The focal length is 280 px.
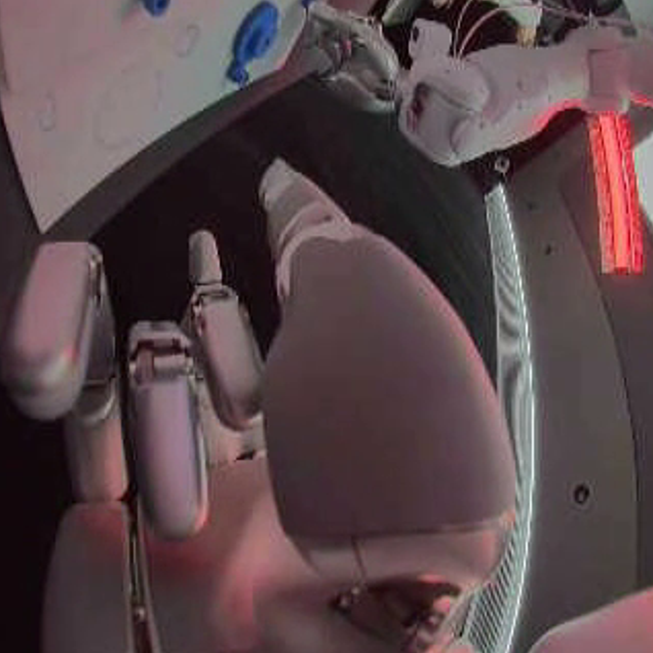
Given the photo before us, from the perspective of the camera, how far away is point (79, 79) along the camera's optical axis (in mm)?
85

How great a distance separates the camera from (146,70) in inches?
5.17

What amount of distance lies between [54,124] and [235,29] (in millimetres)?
180

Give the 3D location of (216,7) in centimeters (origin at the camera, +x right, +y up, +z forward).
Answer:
(-7.6, 19.7, 14.3)

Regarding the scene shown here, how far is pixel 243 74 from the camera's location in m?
0.239

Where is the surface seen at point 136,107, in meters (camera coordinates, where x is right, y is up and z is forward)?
(-0.140, 0.133, 0.149)

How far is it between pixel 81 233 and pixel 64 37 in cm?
18.6

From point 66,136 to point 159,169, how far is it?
190 millimetres

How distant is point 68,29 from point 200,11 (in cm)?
11.5

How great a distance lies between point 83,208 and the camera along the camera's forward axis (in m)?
0.174

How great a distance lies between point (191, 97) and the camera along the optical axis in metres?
0.210

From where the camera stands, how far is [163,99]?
0.567 feet

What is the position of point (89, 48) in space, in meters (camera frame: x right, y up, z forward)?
(-0.109, 0.107, 0.071)

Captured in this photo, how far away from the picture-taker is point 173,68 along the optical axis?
0.510 feet

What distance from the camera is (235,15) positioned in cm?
17.0

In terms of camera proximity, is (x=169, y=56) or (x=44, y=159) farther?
(x=169, y=56)

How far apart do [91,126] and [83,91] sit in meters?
0.029

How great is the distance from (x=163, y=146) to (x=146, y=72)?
0.133 metres

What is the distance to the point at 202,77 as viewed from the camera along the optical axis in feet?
0.658
